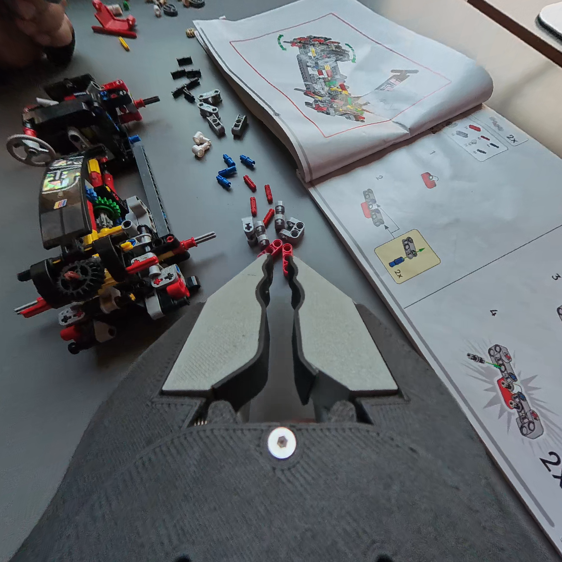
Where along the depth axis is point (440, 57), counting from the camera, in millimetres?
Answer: Approx. 222 millimetres.
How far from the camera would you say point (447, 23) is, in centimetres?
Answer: Approx. 27.4 centimetres.
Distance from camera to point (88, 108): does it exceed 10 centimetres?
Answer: Yes.
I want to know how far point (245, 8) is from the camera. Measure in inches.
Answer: Approx. 12.0 inches.
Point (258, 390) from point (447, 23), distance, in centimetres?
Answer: Approx. 43.8 centimetres.
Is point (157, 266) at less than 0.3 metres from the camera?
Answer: Yes.
